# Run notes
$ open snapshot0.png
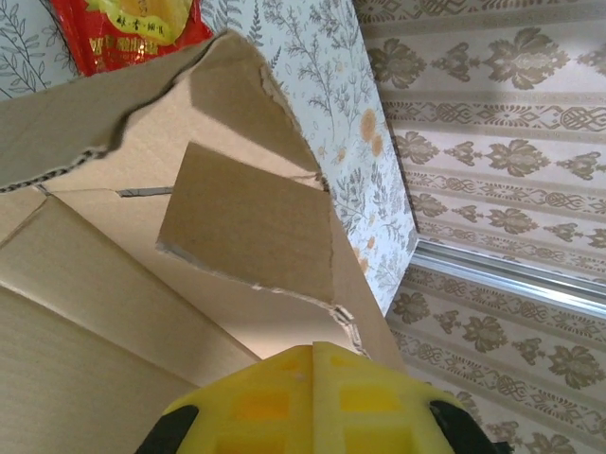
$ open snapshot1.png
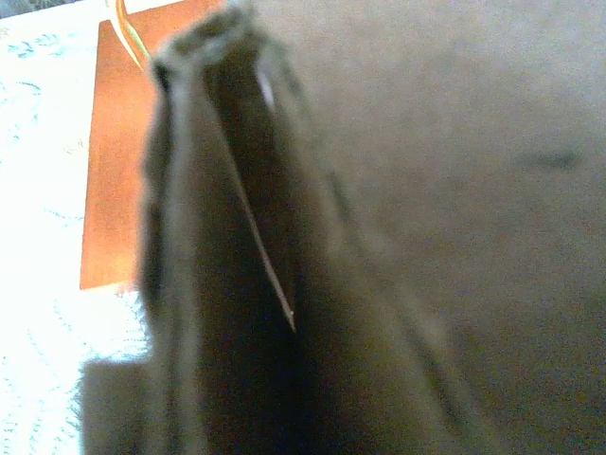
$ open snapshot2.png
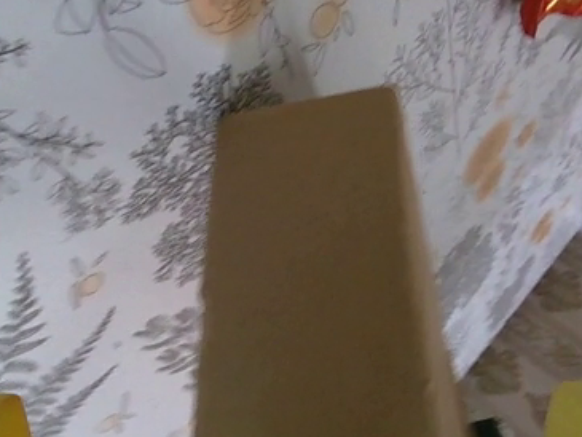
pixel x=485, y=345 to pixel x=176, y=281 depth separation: 56.7 cm.
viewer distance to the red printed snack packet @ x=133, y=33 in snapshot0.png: 19.4 cm.
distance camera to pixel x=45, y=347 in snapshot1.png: 20.6 cm.
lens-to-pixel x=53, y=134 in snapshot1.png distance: 26.5 cm.
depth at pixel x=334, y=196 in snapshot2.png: 14.1 cm.
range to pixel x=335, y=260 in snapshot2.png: 13.3 cm.
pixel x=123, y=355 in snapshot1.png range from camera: 19.8 cm.
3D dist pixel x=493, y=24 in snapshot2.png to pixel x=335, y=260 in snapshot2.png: 18.8 cm.
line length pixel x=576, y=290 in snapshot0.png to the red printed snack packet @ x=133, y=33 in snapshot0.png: 71.2 cm.
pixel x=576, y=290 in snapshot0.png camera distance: 60.6 cm.
